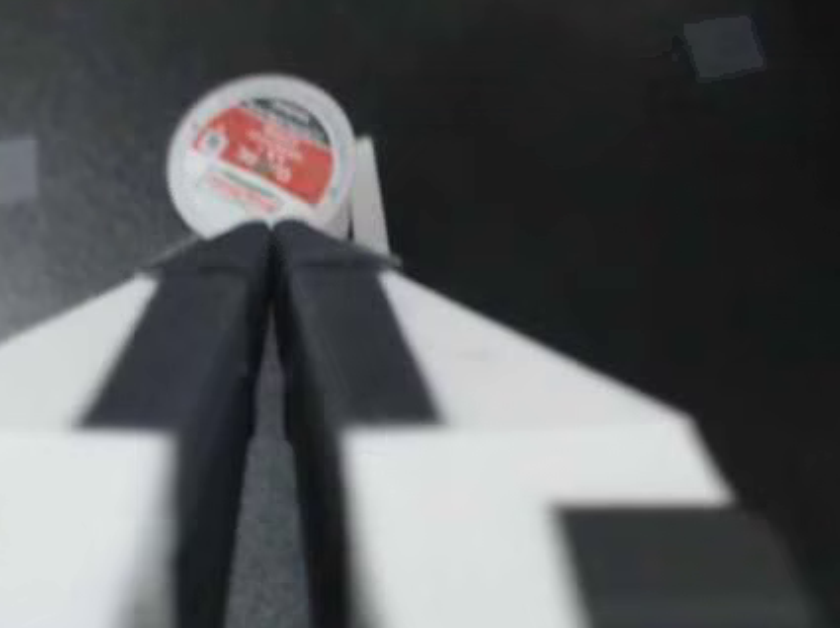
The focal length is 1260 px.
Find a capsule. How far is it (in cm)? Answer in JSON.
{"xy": [261, 153], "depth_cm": 33.2}
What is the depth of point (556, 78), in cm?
36.8
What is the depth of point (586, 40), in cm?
37.2
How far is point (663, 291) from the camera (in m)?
0.339
